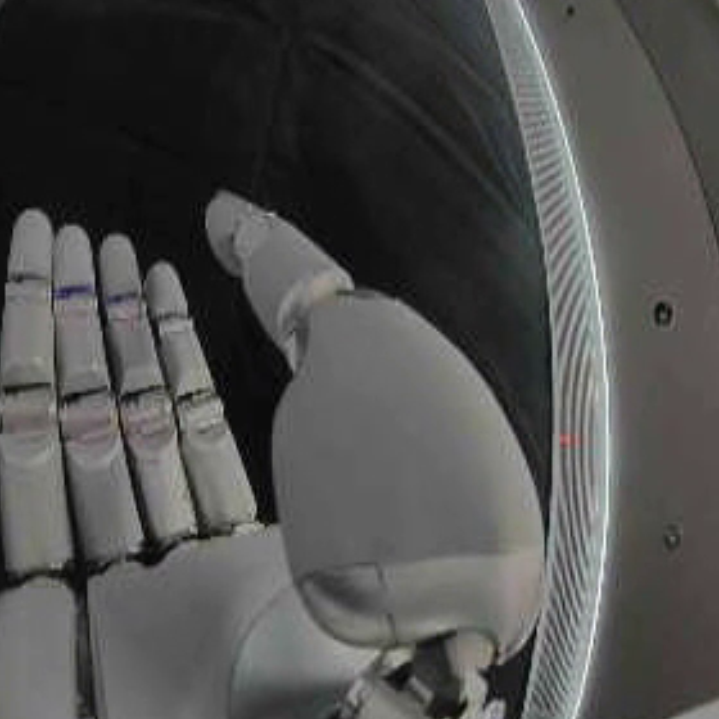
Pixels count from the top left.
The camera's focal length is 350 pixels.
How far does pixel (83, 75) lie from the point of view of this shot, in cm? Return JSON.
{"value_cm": 13.6}
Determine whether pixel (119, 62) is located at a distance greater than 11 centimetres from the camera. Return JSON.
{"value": true}
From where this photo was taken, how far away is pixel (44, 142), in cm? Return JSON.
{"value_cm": 12.1}
